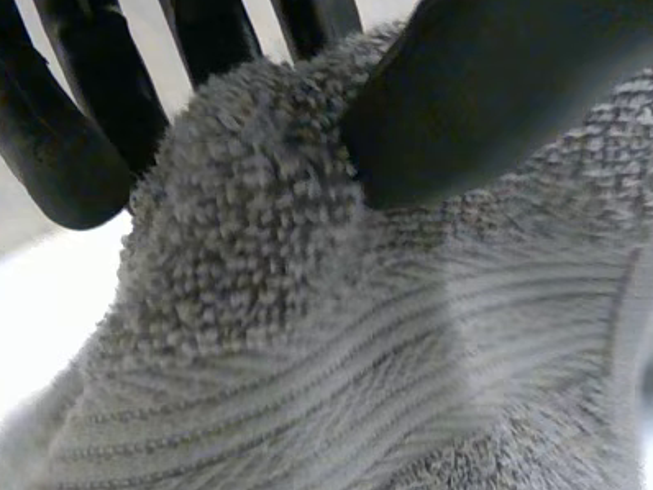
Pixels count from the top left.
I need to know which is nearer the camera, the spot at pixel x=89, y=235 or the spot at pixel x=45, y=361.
The spot at pixel x=45, y=361
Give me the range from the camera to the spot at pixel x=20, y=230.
22.4 in
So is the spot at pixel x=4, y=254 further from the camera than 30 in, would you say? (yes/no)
No
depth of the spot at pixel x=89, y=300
17.6 in
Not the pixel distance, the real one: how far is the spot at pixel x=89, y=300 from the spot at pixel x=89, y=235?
5.4 in
